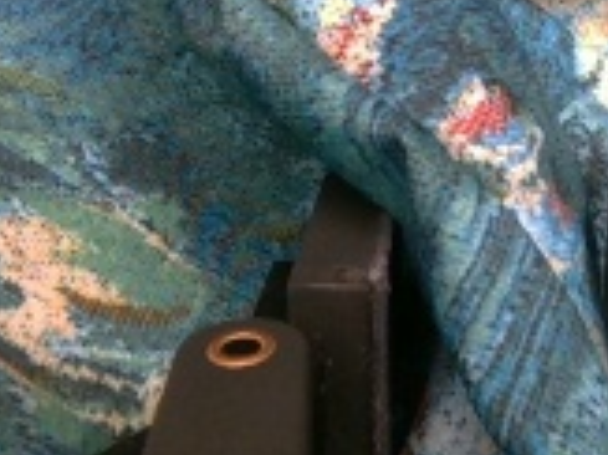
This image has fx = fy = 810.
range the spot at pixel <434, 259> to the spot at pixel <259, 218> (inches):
0.9
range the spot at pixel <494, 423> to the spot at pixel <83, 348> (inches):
1.6
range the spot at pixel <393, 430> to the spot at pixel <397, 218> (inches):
0.8
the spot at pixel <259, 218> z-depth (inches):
3.7
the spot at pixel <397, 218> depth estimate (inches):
3.3
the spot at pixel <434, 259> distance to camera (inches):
3.1
